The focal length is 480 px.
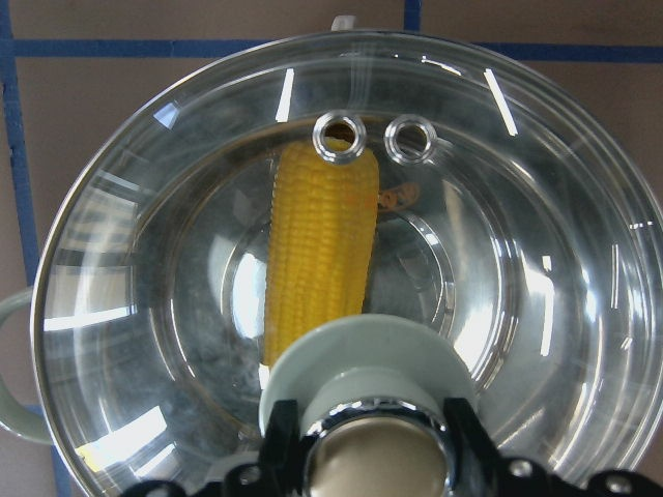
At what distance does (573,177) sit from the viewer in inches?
7.13

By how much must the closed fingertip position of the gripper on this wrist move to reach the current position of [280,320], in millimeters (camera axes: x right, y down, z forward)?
(-38, -24, 70)

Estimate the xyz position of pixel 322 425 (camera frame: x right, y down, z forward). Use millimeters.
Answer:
(-4, 47, 125)

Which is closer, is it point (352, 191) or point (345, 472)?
point (345, 472)

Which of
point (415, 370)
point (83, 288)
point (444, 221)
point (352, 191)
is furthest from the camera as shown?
point (444, 221)

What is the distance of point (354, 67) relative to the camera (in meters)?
0.165

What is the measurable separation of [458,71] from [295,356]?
0.110 m

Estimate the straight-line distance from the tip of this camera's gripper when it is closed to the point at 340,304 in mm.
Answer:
75

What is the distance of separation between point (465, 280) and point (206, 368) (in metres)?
0.151

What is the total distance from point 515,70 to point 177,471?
0.707ft

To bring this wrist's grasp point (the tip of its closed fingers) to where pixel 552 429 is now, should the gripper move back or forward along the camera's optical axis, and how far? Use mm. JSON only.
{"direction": "forward", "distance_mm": 56}

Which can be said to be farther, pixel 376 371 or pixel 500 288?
pixel 500 288

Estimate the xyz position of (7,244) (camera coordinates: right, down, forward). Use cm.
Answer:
(-21.1, 0.0, 30.5)

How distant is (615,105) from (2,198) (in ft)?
1.279

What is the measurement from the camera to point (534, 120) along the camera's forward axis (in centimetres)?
17.3

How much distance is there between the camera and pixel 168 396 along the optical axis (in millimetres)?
226

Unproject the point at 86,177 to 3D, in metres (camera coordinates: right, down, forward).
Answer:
(-0.081, -0.022, 0.155)

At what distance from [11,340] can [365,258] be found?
256 mm

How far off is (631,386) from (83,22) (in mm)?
338

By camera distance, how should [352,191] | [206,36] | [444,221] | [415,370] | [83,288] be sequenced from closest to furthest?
[415,370]
[83,288]
[352,191]
[444,221]
[206,36]

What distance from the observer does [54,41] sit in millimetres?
279

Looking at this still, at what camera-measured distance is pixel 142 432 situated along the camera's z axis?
20.7cm

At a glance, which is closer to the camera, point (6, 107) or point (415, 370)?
point (415, 370)

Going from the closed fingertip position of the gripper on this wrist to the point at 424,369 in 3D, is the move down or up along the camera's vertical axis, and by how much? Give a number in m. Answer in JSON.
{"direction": "up", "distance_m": 0.022}

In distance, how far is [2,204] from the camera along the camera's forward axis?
0.982 feet

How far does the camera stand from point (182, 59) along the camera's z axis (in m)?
0.285

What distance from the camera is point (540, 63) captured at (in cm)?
29.4
